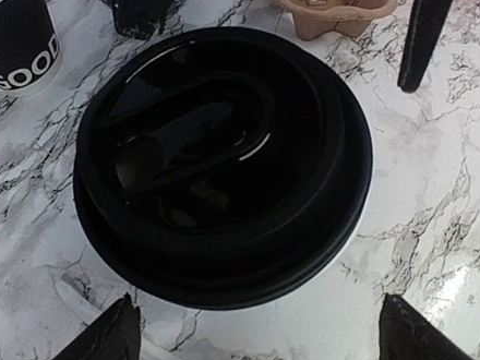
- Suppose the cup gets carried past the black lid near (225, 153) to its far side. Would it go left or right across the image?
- Right
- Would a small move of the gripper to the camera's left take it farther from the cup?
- No
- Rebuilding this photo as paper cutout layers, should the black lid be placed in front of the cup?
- Yes
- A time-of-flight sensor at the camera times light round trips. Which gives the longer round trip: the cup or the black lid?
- The cup
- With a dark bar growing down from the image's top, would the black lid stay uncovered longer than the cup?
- Yes
